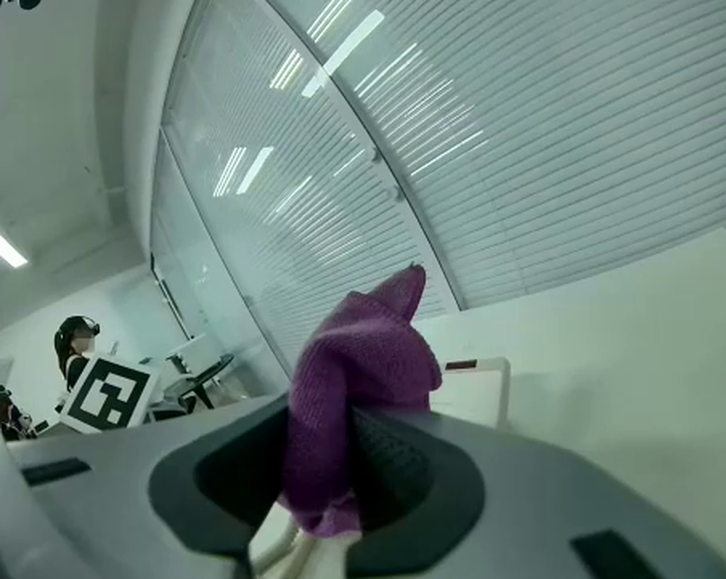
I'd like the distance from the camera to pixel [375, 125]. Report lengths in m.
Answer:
0.524
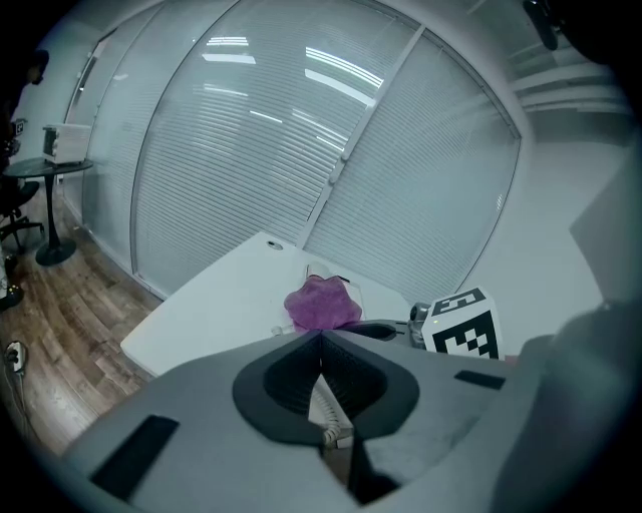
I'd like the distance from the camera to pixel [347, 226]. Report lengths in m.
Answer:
0.690
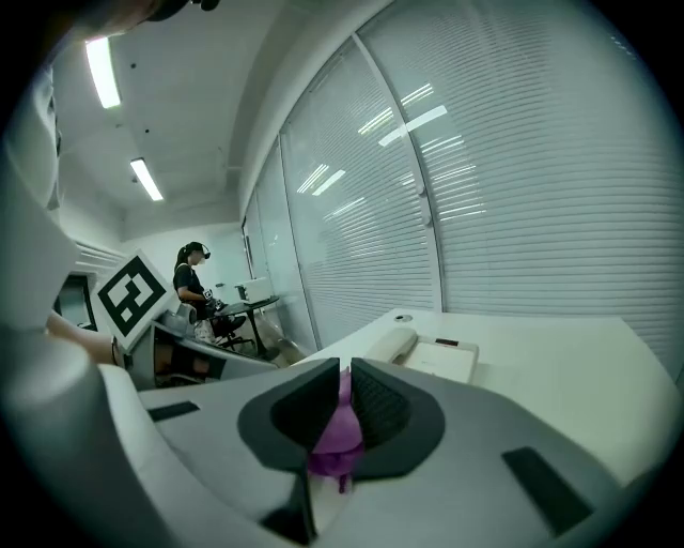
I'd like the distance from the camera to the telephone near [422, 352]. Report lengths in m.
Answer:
0.248
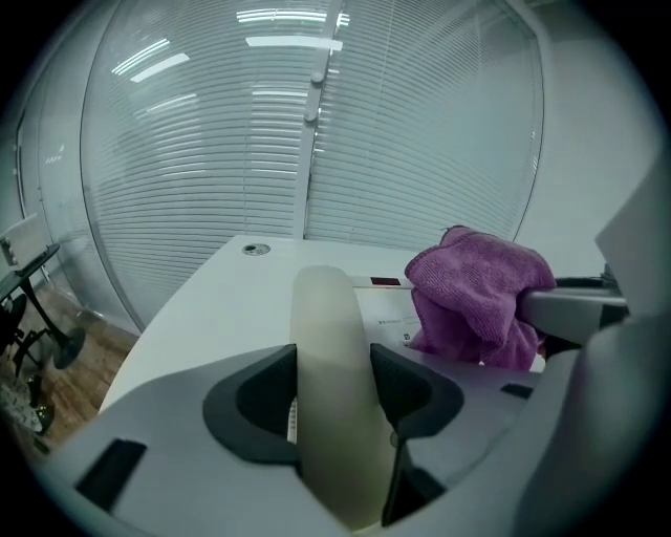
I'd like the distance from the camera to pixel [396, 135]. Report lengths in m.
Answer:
0.367
